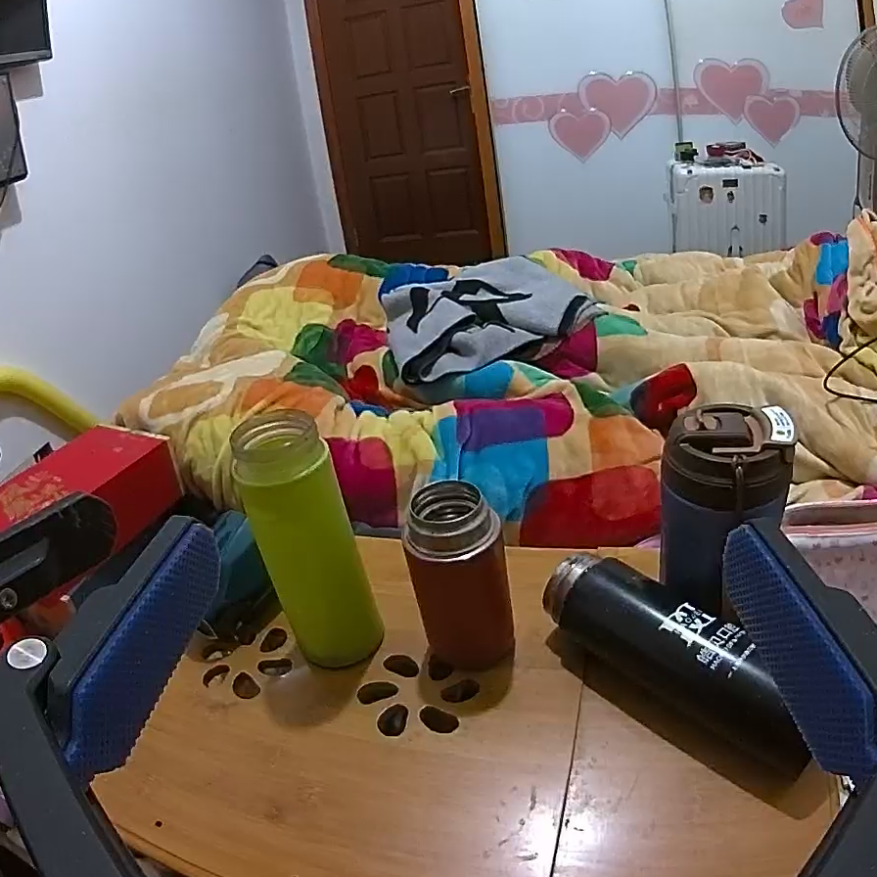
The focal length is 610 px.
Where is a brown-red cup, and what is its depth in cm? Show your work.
Location: (458, 576)
Edges: (412, 587), (507, 566)
Span in the image = √((507 - 412)² + (587 - 566)²) = 97 px
Physical span ≈ 5.9 cm
Distance = focal length × physical span / span in the image = 610 × 5.9 / 97 = 37.1 cm
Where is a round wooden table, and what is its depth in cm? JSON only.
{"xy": [383, 813], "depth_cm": 27.5}
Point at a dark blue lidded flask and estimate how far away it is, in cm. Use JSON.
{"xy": [720, 490], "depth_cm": 31.1}
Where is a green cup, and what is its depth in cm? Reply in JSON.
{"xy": [304, 539], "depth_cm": 34.6}
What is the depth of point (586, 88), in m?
2.08
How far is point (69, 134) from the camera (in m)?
1.42
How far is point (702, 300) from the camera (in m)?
1.09
